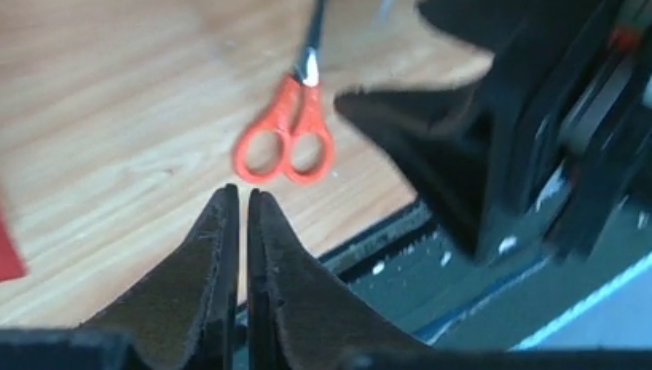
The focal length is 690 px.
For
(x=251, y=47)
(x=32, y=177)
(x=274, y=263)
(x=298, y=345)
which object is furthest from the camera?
(x=251, y=47)

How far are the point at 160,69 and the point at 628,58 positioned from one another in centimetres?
15.7

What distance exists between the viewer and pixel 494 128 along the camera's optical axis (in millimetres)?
163

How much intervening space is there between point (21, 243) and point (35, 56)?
73 mm

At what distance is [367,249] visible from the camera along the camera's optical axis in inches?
13.74

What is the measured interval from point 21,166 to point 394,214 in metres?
0.181

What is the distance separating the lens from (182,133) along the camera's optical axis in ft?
0.869

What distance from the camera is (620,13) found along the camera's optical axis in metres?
0.163

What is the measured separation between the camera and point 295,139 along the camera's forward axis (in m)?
0.293

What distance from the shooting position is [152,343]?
2.81 inches

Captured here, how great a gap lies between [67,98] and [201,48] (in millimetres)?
53

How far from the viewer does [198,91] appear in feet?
0.855

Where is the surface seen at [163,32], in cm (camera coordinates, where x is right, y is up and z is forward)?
(-5.9, 5.5, 24.2)

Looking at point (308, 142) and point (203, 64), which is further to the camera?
point (308, 142)

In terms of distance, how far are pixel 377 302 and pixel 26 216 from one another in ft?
0.618

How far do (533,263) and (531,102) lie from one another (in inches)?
11.04

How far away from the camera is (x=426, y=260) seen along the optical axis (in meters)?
0.374

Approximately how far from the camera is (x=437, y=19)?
274 mm

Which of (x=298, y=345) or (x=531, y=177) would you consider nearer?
(x=298, y=345)

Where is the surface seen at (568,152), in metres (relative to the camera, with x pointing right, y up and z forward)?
(0.056, 0.008, 0.169)

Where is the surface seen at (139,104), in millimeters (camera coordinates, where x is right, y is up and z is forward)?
(-70, 30, 250)

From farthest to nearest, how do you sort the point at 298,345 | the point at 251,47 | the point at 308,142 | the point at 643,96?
the point at 308,142
the point at 251,47
the point at 643,96
the point at 298,345
